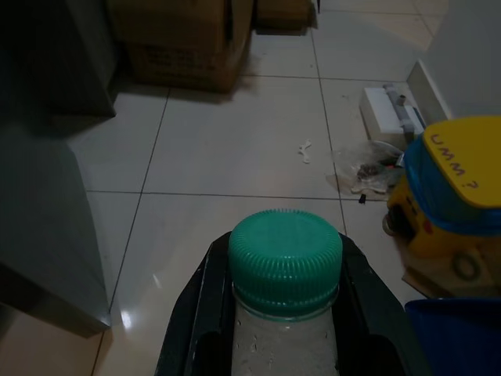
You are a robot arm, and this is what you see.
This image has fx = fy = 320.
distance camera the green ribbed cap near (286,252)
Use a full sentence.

From the viewpoint of this photo, the green ribbed cap near (286,252) is 6.7 cm away.

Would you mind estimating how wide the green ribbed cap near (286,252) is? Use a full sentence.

The width across the green ribbed cap near (286,252) works out to 2.6 cm.

